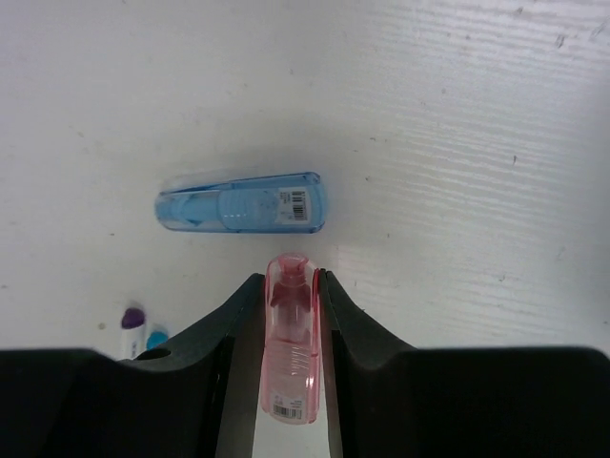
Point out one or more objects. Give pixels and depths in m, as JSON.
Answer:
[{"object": "light blue marker", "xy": [243, 202], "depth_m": 0.170}, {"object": "pink marker", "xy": [288, 354], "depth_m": 0.153}]

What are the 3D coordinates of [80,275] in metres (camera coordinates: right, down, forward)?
(-0.134, 0.026, 0.221)

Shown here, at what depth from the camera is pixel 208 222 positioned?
17.9 cm

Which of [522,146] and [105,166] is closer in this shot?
[522,146]

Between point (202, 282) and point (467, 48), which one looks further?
point (202, 282)

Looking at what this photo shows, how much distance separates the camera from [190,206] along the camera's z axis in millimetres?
179

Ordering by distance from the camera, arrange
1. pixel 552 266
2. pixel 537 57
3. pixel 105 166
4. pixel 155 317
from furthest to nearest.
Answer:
1. pixel 155 317
2. pixel 105 166
3. pixel 552 266
4. pixel 537 57

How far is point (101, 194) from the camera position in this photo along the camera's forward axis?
0.199 meters

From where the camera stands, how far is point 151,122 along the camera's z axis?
18.0 cm

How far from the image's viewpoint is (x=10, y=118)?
0.195 metres

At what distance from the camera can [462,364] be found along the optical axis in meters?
0.032

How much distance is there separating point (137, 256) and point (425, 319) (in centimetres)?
15.7

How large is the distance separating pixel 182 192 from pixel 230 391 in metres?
0.123

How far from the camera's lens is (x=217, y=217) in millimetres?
176

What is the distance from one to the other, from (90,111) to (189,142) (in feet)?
0.178

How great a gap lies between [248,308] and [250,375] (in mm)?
18

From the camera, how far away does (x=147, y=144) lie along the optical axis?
0.184 metres

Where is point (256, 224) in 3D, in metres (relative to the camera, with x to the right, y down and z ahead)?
(-0.023, -0.003, 0.172)
